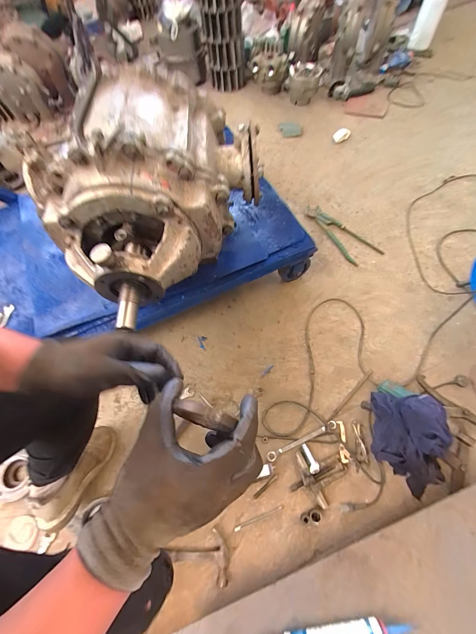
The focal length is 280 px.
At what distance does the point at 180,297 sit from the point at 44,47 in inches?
69.16

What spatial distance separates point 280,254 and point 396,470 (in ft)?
2.586

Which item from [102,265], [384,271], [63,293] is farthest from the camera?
[384,271]

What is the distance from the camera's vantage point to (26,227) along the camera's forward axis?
3.560 feet

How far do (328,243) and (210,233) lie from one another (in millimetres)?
731

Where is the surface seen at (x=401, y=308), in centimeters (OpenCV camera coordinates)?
(65.8, -3.3, 111.6)

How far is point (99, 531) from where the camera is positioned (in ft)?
0.762

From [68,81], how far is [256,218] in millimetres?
1559

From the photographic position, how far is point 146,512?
238 millimetres

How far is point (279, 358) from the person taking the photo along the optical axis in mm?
1022

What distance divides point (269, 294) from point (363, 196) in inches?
28.33

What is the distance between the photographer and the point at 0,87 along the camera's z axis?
1488mm

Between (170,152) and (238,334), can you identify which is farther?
(238,334)

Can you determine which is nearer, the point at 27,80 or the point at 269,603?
the point at 269,603

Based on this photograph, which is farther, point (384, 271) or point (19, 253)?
point (384, 271)

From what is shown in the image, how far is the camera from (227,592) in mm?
762

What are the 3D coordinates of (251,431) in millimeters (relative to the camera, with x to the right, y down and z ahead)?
(12, 106, 257)

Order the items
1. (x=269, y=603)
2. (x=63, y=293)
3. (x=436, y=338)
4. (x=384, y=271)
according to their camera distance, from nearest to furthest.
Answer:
(x=269, y=603) < (x=63, y=293) < (x=436, y=338) < (x=384, y=271)

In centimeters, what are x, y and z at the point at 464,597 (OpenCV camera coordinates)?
(54.5, 67.8, 66.8)

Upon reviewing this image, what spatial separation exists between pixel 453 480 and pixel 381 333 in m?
0.496

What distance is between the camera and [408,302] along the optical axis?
1.131m

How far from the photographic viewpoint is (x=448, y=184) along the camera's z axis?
1.416 m

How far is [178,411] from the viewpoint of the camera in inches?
11.64
